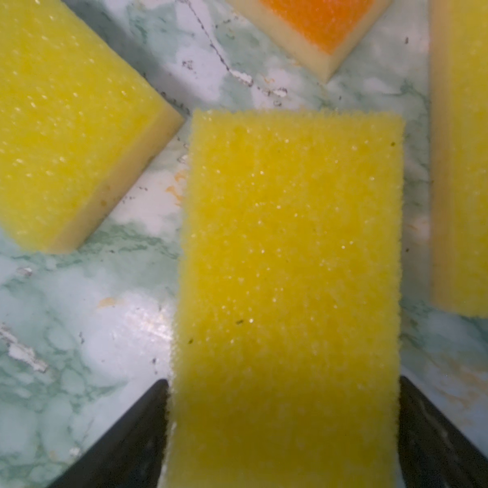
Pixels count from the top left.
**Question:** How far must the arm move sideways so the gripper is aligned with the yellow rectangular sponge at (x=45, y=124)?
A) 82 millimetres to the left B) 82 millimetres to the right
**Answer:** A

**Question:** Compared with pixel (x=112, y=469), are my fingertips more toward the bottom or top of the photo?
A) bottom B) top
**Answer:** B

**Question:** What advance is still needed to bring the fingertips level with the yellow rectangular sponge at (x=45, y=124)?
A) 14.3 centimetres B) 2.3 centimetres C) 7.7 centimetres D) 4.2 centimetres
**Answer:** D

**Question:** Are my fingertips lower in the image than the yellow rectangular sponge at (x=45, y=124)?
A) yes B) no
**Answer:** A

